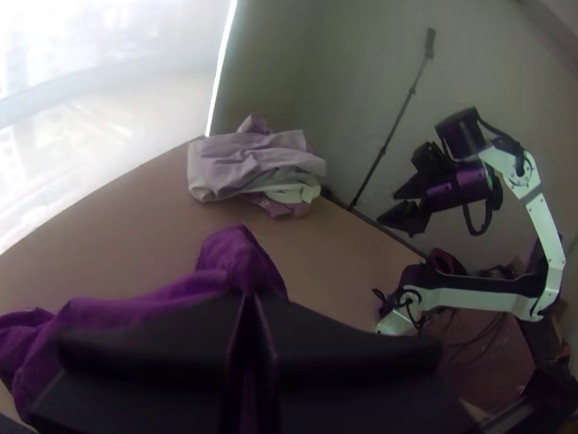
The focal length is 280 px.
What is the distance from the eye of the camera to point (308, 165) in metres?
0.607

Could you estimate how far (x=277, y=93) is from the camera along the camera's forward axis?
1.569m

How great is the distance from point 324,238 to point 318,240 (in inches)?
0.82

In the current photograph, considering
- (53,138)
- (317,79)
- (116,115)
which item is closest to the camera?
(53,138)

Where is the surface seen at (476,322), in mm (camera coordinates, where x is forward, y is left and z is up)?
(741, -660, -347)

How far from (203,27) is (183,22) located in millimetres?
104

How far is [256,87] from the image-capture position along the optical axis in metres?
1.310

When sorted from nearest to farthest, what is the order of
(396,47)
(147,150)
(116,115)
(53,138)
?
(53,138)
(116,115)
(147,150)
(396,47)

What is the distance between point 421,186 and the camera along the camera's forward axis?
1.270 feet

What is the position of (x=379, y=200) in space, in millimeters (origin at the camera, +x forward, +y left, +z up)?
(2048, -696, 126)

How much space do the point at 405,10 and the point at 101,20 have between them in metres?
1.654

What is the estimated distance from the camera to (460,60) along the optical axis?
128.7 centimetres

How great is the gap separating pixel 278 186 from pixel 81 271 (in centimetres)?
43.5

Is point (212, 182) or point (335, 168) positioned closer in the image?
point (212, 182)

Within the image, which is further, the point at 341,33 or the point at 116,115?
the point at 341,33

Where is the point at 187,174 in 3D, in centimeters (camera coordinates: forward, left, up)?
(63.9, 24.6, 10.5)

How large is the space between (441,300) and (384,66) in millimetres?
1612

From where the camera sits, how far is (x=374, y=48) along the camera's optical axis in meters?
1.483

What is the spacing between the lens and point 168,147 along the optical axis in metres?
0.980

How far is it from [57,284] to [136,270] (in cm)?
14.8

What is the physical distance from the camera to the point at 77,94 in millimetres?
508

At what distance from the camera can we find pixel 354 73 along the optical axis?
162.0 cm
